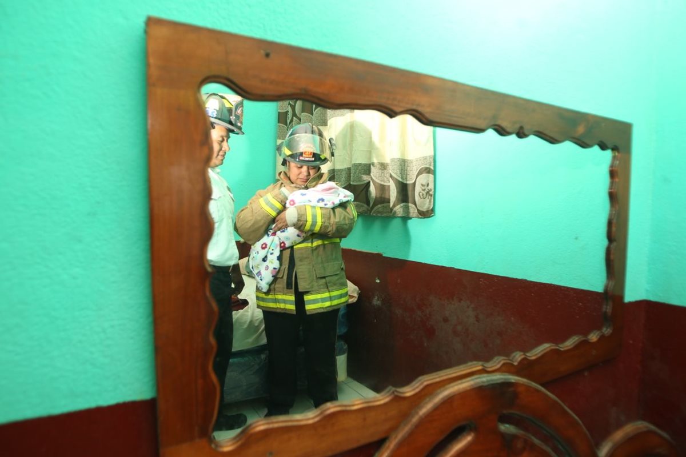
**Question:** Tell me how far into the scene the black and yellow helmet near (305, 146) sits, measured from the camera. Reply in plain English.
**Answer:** In camera coordinates, the black and yellow helmet near (305, 146) has a depth of 2.39 meters.

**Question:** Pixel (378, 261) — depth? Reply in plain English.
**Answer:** The camera is separated from pixel (378, 261) by 3.42 meters.

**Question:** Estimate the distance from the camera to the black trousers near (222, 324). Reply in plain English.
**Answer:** The black trousers near (222, 324) have a depth from the camera of 2.48 meters.

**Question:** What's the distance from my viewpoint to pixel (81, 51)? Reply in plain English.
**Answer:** In this image, the depth of pixel (81, 51) is roughly 1.21 meters.

